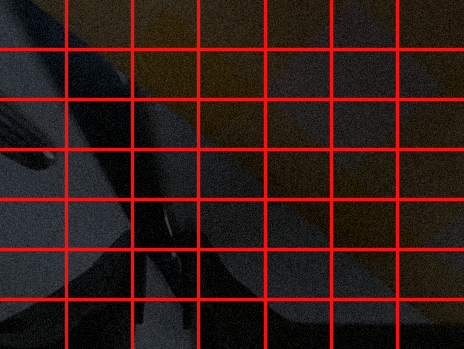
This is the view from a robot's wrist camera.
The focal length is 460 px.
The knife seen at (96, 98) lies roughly 0.052 meters from the fingertips.
